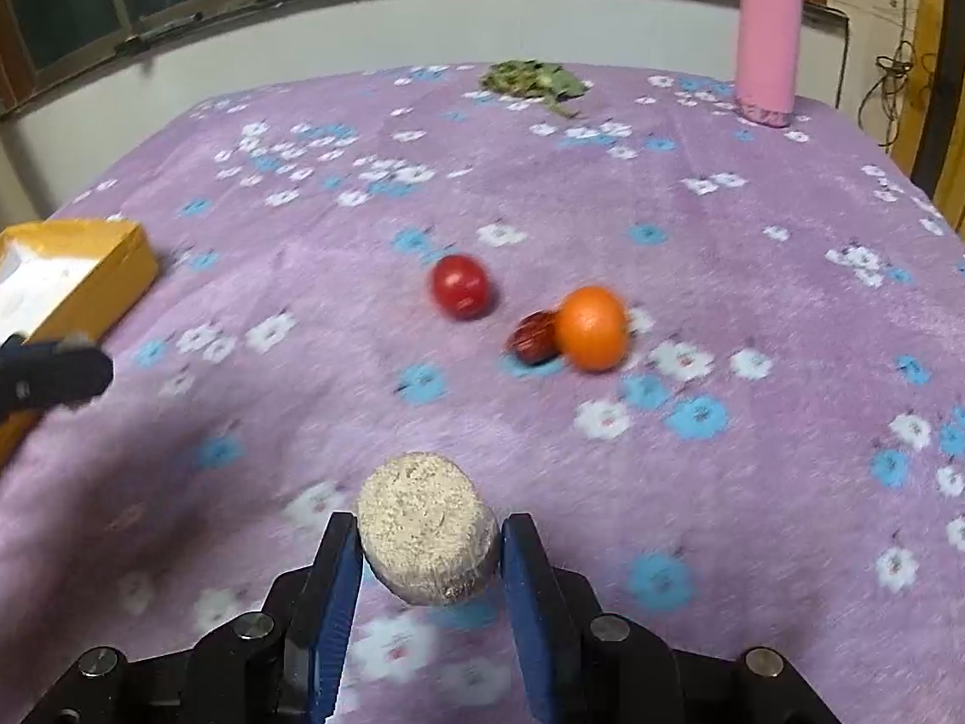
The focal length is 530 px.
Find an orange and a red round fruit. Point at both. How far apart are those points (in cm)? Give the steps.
Orange: at (592, 318), depth ~ 19.6 cm
Red round fruit: at (459, 283), depth ~ 22.9 cm
Gap in the image plane ~ 5.3 cm
Depth gap = 22.9 - 19.6 = 3.3 cm
Total distance = sqrt(gap in the image plane**2 + depth gap**2) = sqrt(5.3**2 + 3.3**2) = 6.2 cm
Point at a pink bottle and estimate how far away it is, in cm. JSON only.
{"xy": [762, 98], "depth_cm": 37.5}
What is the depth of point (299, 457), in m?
0.21
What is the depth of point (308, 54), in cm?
113.9
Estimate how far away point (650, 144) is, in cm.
36.4
